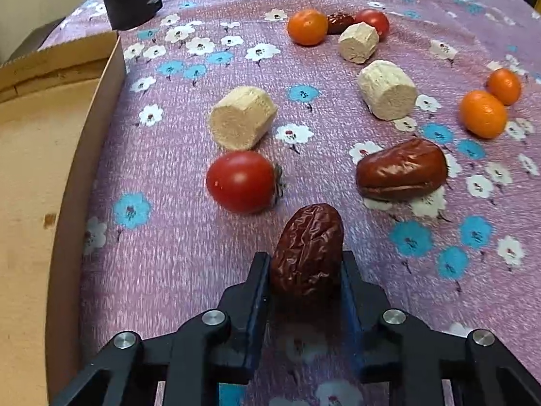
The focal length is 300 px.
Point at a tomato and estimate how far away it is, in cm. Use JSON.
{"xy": [240, 179], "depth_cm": 12.6}
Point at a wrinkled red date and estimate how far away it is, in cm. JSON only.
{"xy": [307, 254], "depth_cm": 10.6}
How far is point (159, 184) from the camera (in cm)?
14.9
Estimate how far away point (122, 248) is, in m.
0.127
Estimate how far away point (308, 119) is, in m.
0.181
